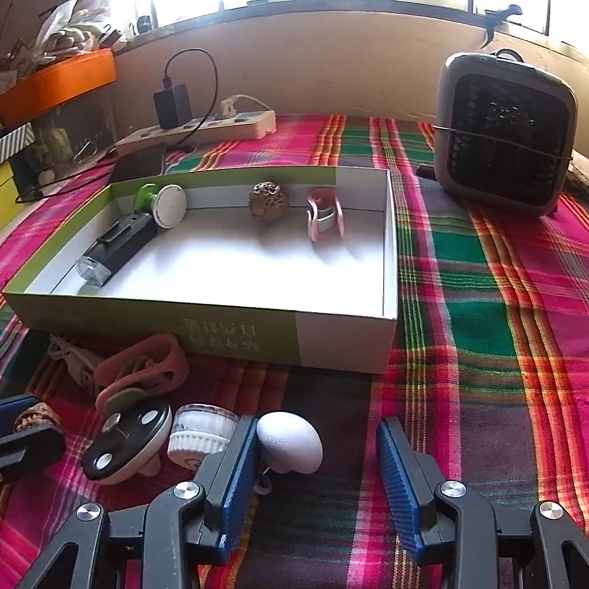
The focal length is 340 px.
To grasp the white ball at pixel x=292, y=443, the gripper must open about 20 millimeters.
From the lens, the white ball at pixel x=292, y=443 is about 107 millimeters away.
The distance from the white ball at pixel x=292, y=443 to the box at pixel x=236, y=287 is 110 millimeters.
In this image, the depth of the grey heater is roughly 184 millimeters.
